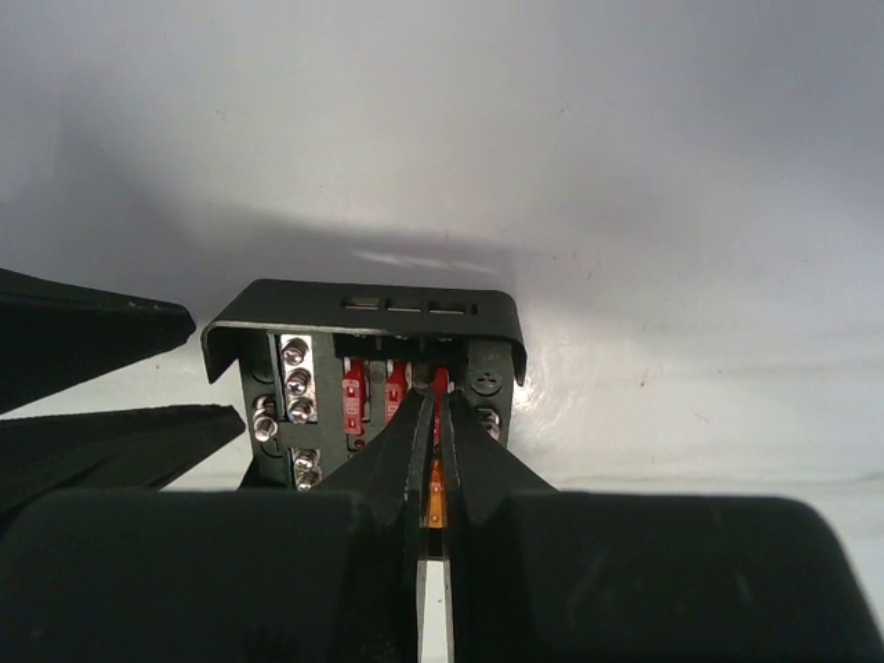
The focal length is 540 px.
What is the lateral distance, with direction, from the gripper tips to the red fuse at (x=354, y=380)? In centimeters, please. Tell me briefly. About 2.0 cm to the left, I think.
how far forward along the gripper's pointing direction is the red fuse at (x=354, y=380) relative to the finger tips
In centimeters, please. Tell me briefly. 0.7 cm or so.
